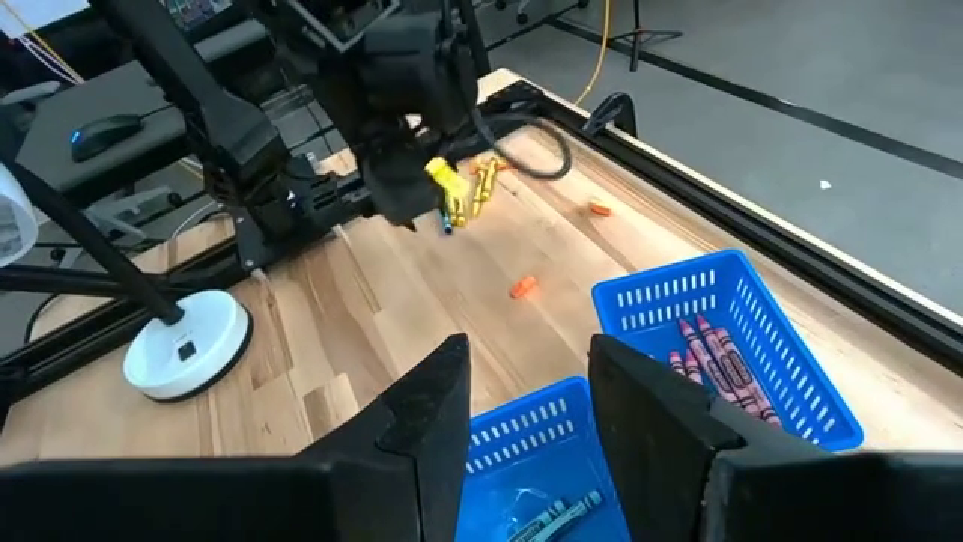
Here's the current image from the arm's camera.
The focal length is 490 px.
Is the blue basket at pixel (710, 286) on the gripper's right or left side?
right

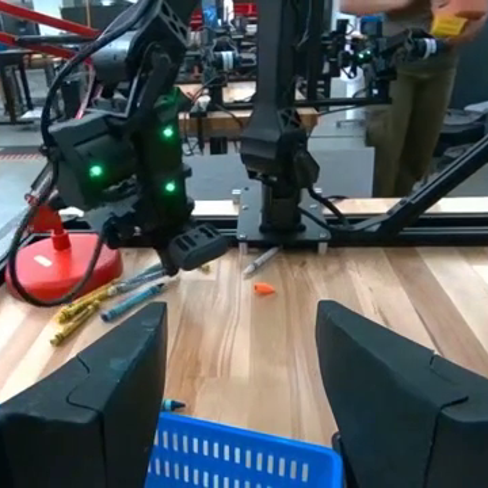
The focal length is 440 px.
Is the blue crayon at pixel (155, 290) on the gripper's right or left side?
left

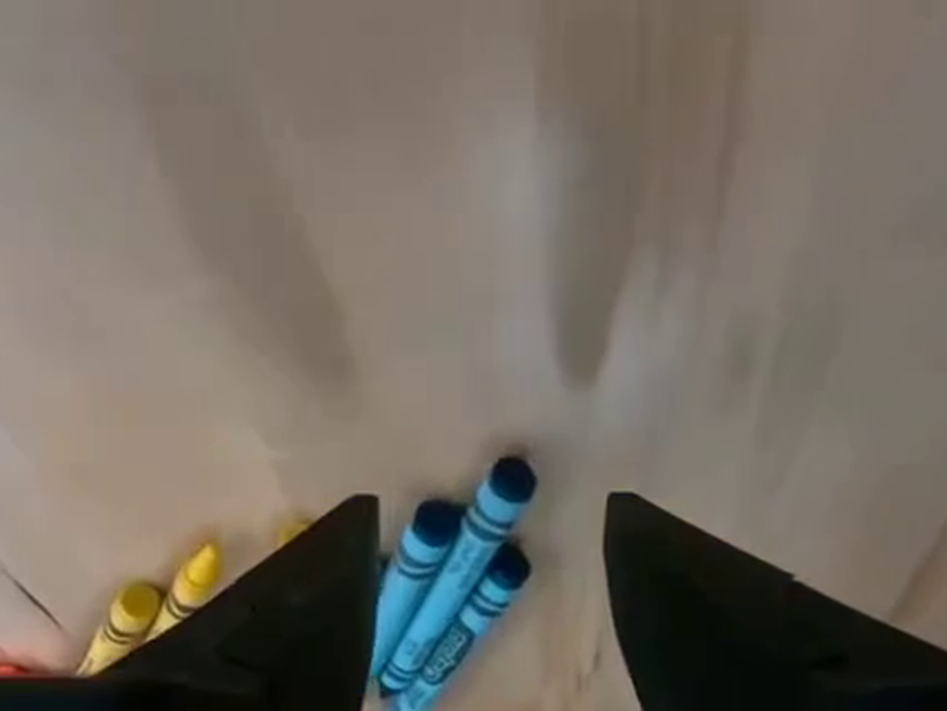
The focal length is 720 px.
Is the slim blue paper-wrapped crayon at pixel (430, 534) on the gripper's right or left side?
left

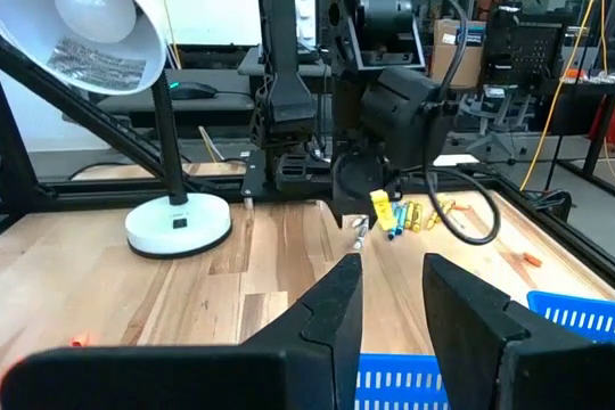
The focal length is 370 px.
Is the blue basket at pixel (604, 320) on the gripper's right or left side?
right

